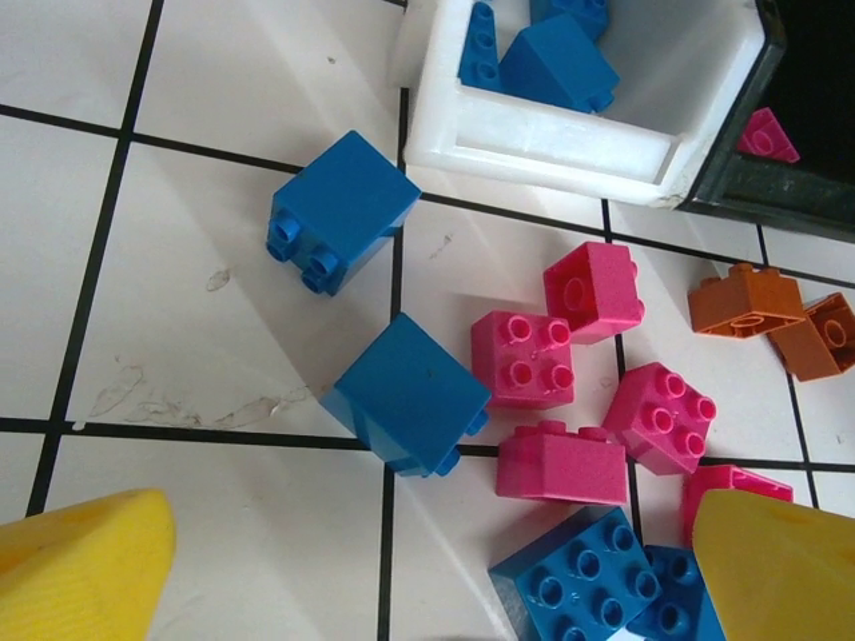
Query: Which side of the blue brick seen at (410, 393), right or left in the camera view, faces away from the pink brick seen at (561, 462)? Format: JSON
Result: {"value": "left"}
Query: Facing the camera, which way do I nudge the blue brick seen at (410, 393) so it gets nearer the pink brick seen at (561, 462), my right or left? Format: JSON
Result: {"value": "left"}
